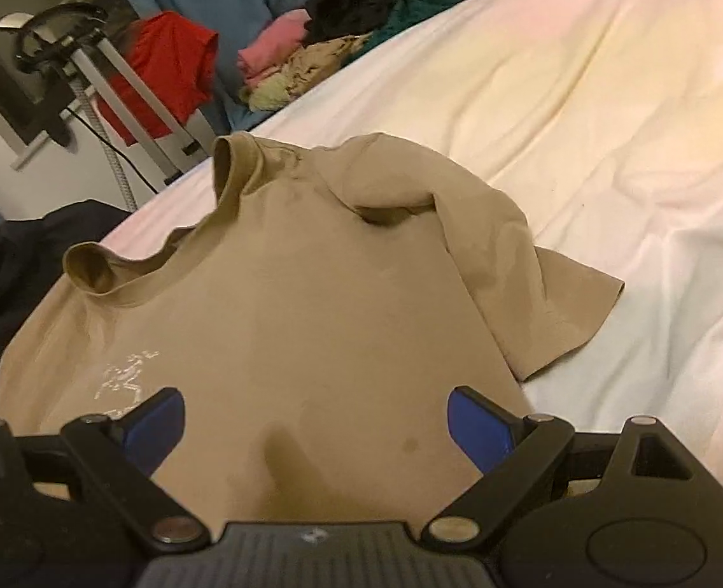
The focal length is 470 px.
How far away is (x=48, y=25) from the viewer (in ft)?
2.605

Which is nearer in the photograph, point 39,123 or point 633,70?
point 633,70

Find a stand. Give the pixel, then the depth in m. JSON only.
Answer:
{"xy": [131, 81], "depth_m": 1.007}

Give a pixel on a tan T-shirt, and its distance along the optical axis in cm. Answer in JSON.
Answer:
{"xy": [297, 294], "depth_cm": 26.2}

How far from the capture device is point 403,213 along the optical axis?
0.852 ft

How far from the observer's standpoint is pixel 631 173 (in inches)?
8.78

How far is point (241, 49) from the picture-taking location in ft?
4.079

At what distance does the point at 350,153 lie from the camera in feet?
1.011

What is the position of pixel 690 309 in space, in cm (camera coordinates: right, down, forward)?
(13.5, 0.7, 15.9)

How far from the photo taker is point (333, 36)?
1098 millimetres

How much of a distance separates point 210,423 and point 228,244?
0.468 ft

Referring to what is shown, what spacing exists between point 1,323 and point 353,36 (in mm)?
1012

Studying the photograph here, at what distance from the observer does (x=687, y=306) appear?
0.530ft

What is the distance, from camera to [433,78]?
1.216ft

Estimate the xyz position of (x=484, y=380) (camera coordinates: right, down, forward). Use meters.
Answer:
(0.048, 0.033, 0.177)

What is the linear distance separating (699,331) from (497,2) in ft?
1.365

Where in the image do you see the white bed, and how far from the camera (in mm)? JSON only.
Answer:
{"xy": [628, 97], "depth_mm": 259}

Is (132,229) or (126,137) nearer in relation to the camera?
(132,229)

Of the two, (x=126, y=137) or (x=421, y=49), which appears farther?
(x=126, y=137)

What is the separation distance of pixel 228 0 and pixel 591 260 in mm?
1390
